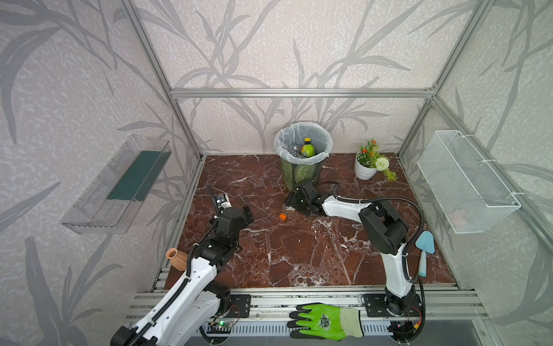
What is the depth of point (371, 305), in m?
0.748
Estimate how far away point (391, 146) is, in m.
1.232
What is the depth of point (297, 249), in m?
0.885
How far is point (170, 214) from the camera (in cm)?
100.4
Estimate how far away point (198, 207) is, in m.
1.016
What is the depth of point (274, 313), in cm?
74.0
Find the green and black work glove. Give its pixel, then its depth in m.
(319, 320), 0.708 m
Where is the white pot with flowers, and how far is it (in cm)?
(369, 159), 102.9 cm
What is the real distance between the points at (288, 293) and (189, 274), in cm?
41.7
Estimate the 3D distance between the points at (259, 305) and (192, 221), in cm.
46.9
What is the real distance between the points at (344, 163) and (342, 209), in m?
0.597
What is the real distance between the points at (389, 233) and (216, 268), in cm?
45.1
